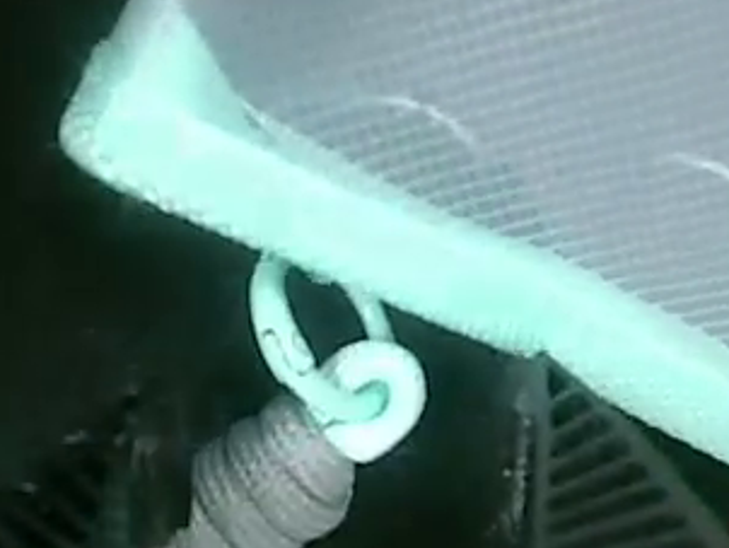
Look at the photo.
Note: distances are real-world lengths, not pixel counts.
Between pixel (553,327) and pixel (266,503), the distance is 39 mm.
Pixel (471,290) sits 127 mm from the camera.
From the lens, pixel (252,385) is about 135 mm away.
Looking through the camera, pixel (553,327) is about 130 mm away.
